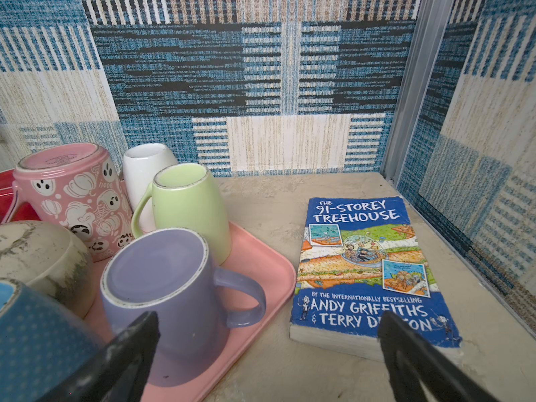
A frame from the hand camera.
If this photo were flipped left-to-right, on which side would the blue book appear, left or right?
A) right B) left
B
Moving a pointer leftward across the image, is the blue book reached after the green mug at (182, 189)?
A) yes B) no
B
Sweeping right in the camera image, does the gripper travel toward or away from the white mug at (146, 158)?
A) toward B) away from
B
If the gripper must move toward the green mug at (182, 189), should it shift right or left in this view?
A) left B) right
A
To centre the purple mug at (162, 275) in a zoomed-in view, which direction should the image itself be dragged, right or left?
A) left B) right
B
